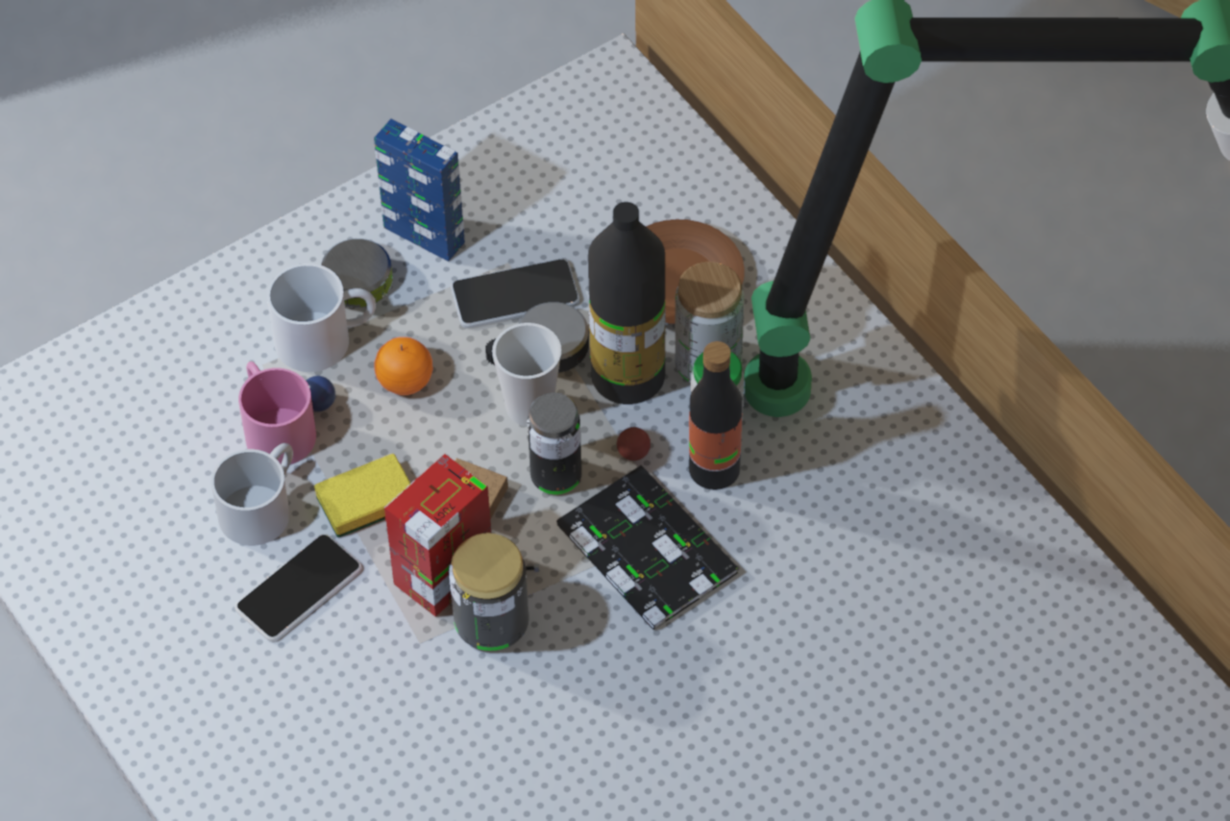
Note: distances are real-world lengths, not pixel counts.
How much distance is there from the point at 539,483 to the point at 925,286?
514 mm

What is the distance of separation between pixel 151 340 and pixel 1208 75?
130.8 centimetres

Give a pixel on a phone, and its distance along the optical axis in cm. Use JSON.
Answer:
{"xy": [298, 587], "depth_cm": 393.5}

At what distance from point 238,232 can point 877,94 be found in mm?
1724

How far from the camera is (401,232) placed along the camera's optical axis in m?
4.220

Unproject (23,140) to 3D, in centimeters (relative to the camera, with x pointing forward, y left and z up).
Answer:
(523.9, 89.3, 40.7)

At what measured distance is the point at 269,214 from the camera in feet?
16.906

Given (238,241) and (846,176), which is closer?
(846,176)

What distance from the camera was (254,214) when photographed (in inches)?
202.88

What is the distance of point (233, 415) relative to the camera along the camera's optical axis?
13.391ft

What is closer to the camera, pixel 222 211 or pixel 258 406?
pixel 258 406

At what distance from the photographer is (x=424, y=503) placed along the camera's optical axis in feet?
12.517

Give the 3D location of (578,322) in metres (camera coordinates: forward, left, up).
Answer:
(4.110, 0.043, 0.104)

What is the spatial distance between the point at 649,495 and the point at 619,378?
147 millimetres

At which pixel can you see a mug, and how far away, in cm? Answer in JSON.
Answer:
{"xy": [277, 411], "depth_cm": 407.9}

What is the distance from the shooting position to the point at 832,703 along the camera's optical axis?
3.850 meters

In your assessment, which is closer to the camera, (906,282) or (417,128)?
(906,282)

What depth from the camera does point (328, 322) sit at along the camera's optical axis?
405.1 centimetres

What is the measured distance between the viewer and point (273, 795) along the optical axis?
379.2 cm
